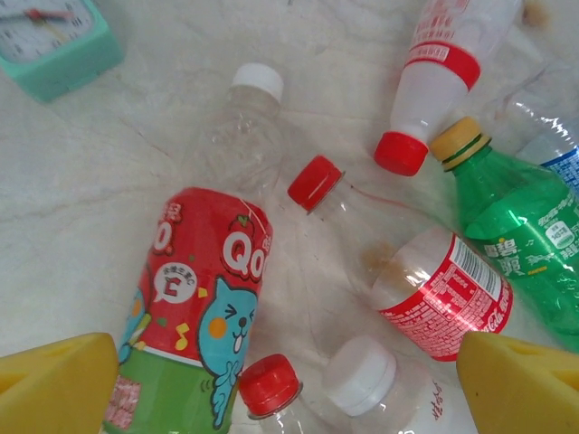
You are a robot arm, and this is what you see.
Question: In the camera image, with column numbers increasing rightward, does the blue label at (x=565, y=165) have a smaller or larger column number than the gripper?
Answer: Larger

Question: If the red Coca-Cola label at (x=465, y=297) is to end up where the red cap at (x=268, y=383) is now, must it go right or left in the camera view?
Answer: Left

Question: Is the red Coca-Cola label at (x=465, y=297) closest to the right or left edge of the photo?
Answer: Right

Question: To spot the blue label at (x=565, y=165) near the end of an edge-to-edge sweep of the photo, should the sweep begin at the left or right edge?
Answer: Left

